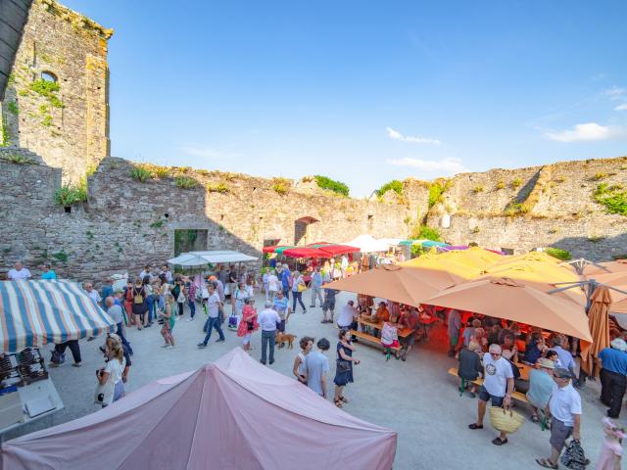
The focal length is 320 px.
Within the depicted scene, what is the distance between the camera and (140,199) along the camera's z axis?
11.5m

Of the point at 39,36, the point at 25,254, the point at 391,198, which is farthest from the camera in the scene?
the point at 391,198

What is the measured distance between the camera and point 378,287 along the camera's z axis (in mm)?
7469

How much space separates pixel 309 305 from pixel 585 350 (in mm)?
7750

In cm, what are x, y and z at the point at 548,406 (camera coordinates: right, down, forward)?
(359, 263, 485)

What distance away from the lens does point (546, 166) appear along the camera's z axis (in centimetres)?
2328

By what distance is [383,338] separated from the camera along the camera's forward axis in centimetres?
727

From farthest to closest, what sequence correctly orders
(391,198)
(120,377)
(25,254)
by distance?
(391,198)
(25,254)
(120,377)

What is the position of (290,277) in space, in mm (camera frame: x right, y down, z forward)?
(-829, 1534, 11414)

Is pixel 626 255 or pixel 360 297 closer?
pixel 360 297

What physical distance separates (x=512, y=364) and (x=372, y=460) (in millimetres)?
3902

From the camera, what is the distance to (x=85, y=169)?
1792 cm

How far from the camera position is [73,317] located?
4.69m

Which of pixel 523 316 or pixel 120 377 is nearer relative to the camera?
pixel 120 377

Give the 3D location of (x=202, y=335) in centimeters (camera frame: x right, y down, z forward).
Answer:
(-292, 264, 834)

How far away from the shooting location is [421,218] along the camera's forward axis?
25312 millimetres

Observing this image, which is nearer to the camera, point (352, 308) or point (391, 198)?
point (352, 308)

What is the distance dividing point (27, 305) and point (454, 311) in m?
8.19

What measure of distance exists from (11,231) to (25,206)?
820 millimetres

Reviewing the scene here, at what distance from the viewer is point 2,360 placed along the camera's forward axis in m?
4.70

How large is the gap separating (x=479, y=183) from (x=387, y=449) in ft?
90.8

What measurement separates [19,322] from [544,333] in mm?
9371

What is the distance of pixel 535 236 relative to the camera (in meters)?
19.7
